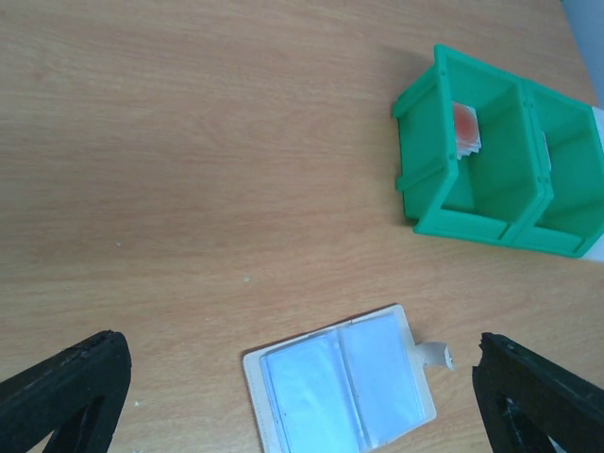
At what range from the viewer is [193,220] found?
0.974 ft

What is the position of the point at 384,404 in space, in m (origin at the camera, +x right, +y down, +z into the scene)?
(0.072, 0.153, 0.311)

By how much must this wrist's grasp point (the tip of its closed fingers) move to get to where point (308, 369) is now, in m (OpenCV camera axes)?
(0.007, 0.082, 0.199)

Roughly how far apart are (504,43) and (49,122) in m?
0.605

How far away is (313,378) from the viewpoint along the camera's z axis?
294 millimetres

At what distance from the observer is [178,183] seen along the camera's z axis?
0.300 meters

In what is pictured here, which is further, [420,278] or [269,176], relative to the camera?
[420,278]

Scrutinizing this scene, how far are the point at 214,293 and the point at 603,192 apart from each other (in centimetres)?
43.4

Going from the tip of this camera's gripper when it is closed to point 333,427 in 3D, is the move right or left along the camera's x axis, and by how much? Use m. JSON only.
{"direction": "right", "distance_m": 0.027}

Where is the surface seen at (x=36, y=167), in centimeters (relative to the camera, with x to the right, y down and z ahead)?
(-18.9, -4.0, 26.3)

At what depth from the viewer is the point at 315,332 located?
0.309m

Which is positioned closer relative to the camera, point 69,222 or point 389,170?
point 69,222

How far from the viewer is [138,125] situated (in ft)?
0.985

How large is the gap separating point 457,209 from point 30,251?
39.7 cm

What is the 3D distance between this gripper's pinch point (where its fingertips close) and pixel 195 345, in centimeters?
20.0

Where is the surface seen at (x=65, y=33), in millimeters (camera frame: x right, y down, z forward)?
(-190, -155, 298)

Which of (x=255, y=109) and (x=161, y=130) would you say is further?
(x=255, y=109)

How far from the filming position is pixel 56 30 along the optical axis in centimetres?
29.6

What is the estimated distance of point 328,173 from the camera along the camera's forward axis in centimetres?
36.1

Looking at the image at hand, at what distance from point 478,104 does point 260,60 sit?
257 millimetres

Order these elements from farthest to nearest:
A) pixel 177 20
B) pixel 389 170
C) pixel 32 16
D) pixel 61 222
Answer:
1. pixel 389 170
2. pixel 177 20
3. pixel 32 16
4. pixel 61 222

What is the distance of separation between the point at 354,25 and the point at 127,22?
25.1 cm

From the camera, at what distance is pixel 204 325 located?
10.94 inches

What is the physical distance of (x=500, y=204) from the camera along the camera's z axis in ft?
1.281

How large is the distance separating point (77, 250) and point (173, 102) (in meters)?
0.145

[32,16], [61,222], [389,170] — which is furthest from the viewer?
[389,170]

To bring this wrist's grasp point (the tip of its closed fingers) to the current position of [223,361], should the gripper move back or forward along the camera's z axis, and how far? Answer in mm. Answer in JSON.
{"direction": "forward", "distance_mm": 180}
